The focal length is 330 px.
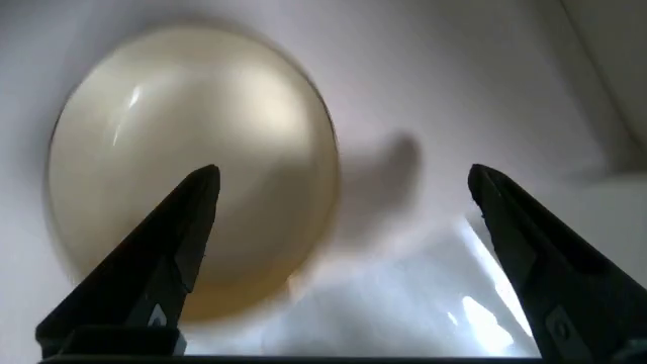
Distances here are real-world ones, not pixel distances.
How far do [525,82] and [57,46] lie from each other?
0.253m

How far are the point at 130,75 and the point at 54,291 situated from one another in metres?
0.130

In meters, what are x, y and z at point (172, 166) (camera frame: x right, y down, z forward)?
(-0.082, -0.008, 0.179)

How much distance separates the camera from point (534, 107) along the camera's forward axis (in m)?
0.163

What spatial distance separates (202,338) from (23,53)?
0.190 meters

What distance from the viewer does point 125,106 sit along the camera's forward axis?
0.577 feet

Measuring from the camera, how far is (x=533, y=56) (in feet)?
0.533

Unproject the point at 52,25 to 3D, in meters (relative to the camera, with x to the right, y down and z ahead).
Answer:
(-0.153, -0.088, 0.186)

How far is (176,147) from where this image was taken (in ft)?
0.589

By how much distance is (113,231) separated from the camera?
177 mm

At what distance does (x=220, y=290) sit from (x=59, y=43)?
0.544 feet

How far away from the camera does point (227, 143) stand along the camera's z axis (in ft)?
0.579

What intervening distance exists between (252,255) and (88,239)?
3.40 inches

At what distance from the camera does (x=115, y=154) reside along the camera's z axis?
17.8 cm

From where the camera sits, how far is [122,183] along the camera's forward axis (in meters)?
0.179

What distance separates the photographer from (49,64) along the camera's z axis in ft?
0.607

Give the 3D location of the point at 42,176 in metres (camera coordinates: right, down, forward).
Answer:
(-0.159, -0.002, 0.186)

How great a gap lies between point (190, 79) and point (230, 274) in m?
0.106
